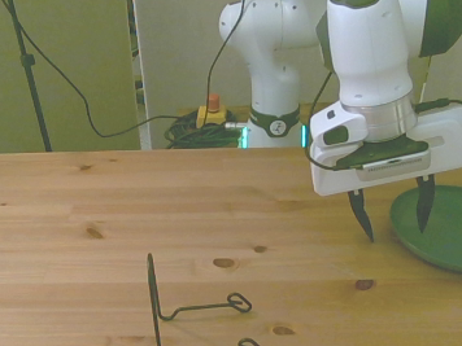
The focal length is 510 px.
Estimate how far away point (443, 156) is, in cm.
64.6
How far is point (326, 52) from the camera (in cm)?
64.3
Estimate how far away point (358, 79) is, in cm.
58.9
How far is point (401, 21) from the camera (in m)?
0.56
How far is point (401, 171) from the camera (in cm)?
66.2
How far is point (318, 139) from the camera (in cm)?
63.7
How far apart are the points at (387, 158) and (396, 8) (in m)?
0.19
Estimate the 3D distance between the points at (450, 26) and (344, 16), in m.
0.15
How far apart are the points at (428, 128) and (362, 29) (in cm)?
16.3
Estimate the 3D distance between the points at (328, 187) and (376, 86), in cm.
15.5
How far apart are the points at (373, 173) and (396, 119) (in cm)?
8.9
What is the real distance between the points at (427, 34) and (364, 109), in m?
0.13
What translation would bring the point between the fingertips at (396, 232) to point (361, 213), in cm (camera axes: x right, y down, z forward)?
-5.8, -2.9, -2.4
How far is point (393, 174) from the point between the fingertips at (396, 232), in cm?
11.0
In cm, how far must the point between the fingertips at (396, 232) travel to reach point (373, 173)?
12.0
